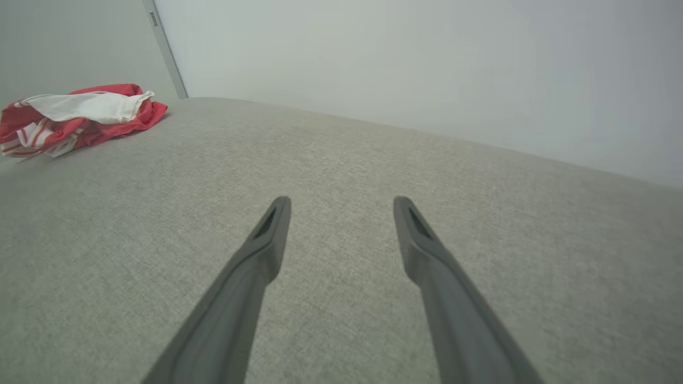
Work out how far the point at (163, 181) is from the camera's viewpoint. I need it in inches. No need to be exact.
10
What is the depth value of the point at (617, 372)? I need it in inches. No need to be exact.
4
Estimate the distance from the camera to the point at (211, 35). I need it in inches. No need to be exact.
27
